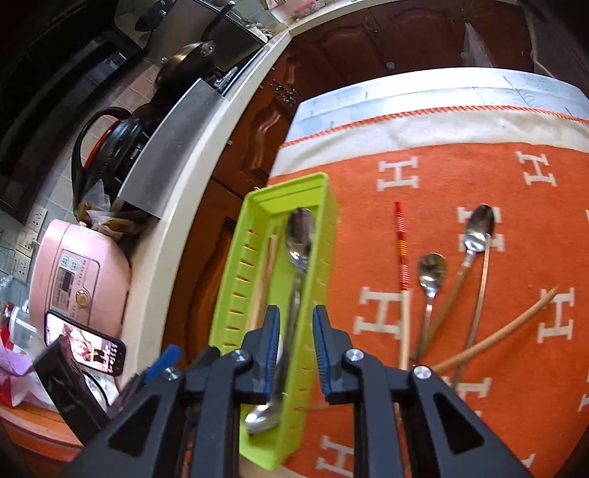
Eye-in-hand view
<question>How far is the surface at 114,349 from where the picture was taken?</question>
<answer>around 9.8 inches</answer>
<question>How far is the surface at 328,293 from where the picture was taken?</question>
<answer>around 8.5 inches</answer>
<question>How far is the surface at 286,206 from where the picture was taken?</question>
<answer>around 11.0 inches</answer>
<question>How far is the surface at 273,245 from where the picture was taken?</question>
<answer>around 10.8 inches</answer>
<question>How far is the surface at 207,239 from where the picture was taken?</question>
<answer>around 14.6 inches</answer>
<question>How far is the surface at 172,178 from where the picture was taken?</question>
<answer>around 13.5 inches</answer>
